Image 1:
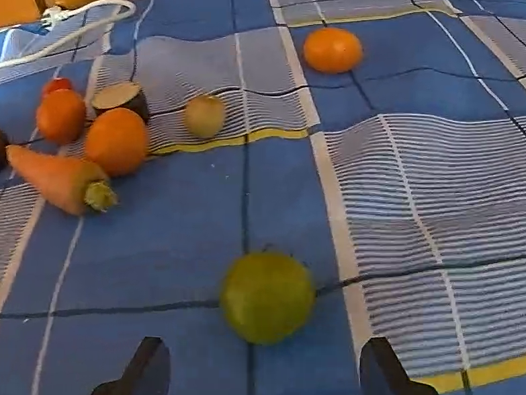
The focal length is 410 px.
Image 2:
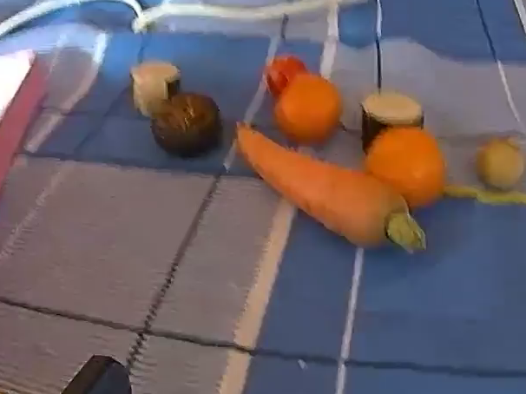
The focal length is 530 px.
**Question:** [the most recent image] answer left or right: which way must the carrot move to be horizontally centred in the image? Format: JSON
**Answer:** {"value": "left"}

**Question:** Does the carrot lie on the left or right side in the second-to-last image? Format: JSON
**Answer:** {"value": "left"}

